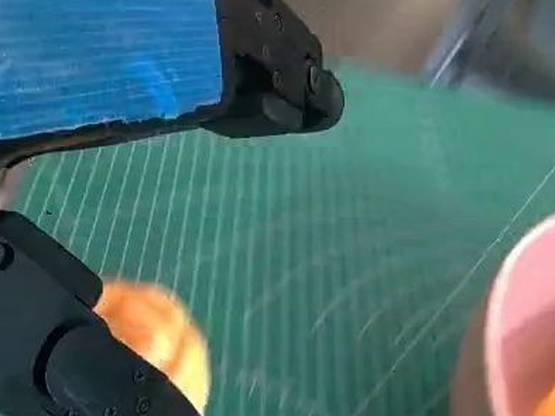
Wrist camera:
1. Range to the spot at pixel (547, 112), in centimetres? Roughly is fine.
I'd estimate 47 centimetres.
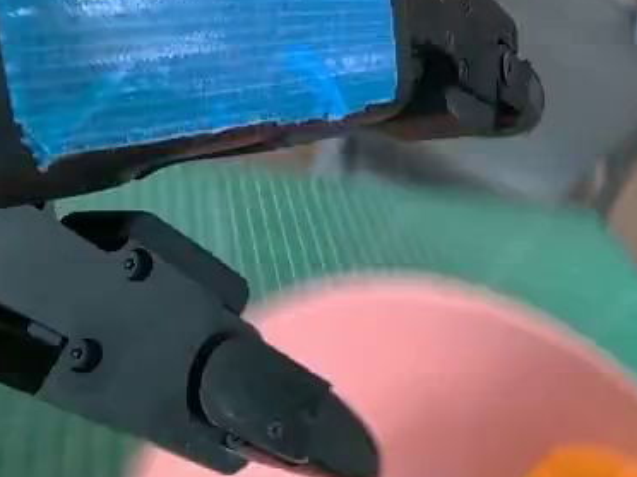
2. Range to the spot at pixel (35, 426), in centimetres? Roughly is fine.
I'd estimate 28 centimetres.
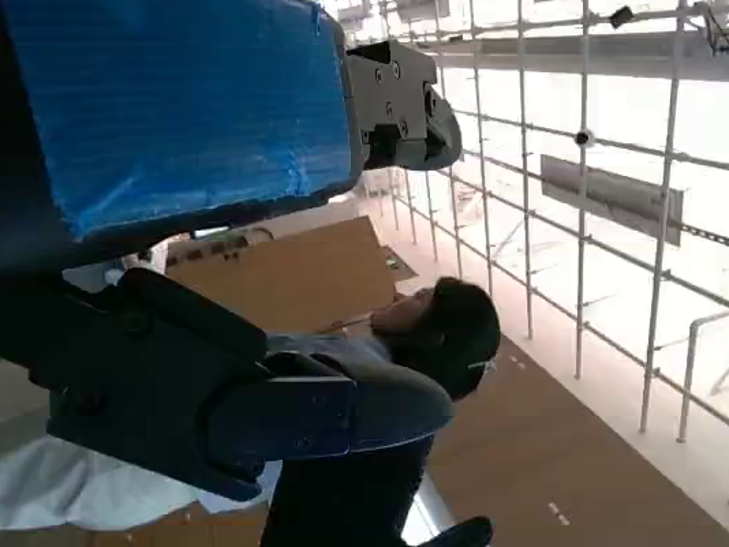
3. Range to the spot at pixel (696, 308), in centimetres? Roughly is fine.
I'd estimate 229 centimetres.
